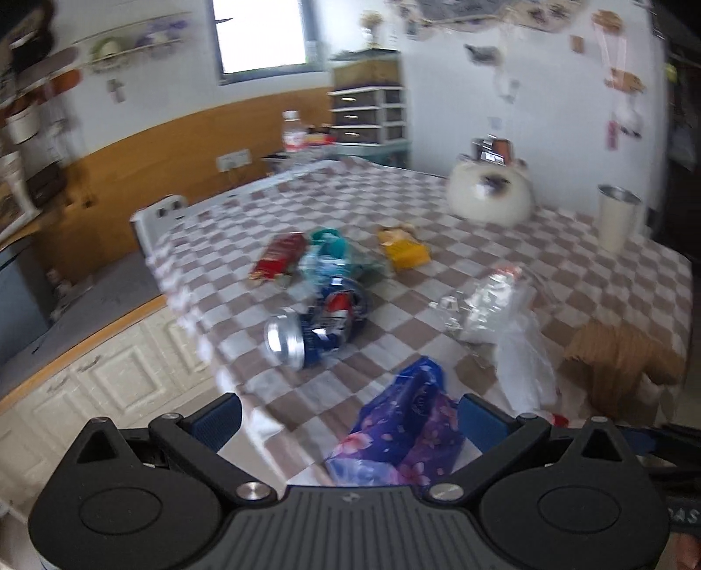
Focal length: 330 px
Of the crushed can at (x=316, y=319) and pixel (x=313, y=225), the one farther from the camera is pixel (x=313, y=225).
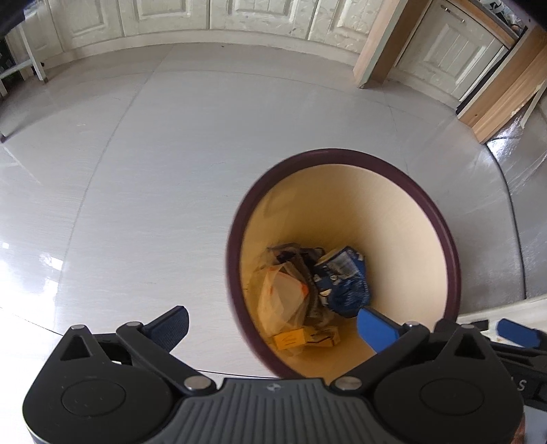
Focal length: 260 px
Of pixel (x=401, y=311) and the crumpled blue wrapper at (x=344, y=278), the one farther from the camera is the crumpled blue wrapper at (x=344, y=278).
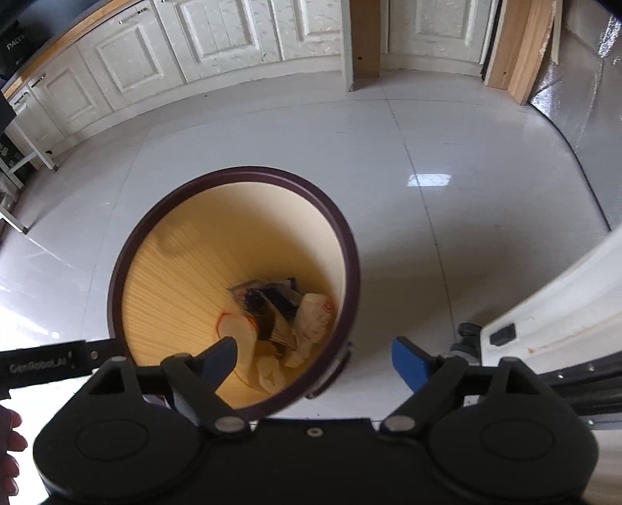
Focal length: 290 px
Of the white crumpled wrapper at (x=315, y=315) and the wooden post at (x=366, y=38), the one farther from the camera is the wooden post.
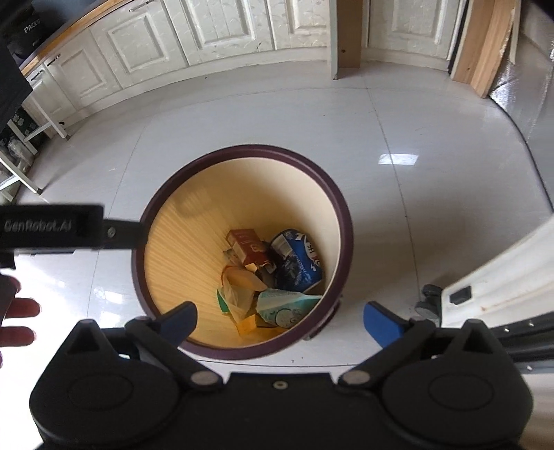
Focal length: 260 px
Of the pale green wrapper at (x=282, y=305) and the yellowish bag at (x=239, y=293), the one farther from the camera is the yellowish bag.
